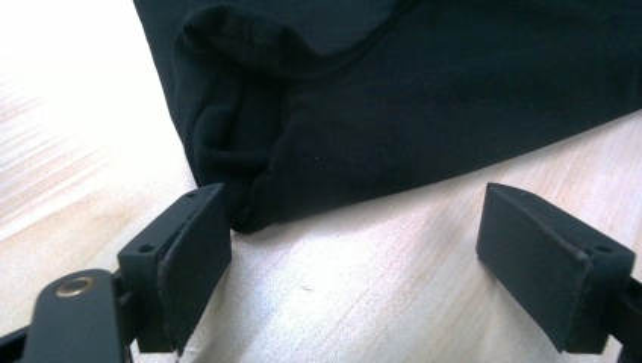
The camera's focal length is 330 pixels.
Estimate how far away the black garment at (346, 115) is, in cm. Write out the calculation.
Physical span ≈ 17.1 cm
Edges: (171, 115), (620, 115)
Span in pixels = 620 − 171 = 449 px
Distance from the camera = focal length × physical span ÷ span in pixels = 330 × 17.1 ÷ 449 = 12.6 cm
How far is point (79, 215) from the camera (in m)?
0.110
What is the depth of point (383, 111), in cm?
11.9
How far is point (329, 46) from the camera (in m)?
0.141
